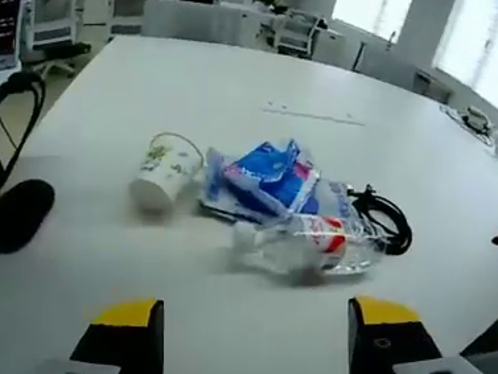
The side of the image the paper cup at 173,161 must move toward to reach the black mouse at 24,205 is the left.
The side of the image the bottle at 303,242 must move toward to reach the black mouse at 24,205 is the left.
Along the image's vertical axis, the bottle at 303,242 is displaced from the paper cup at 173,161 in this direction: down.
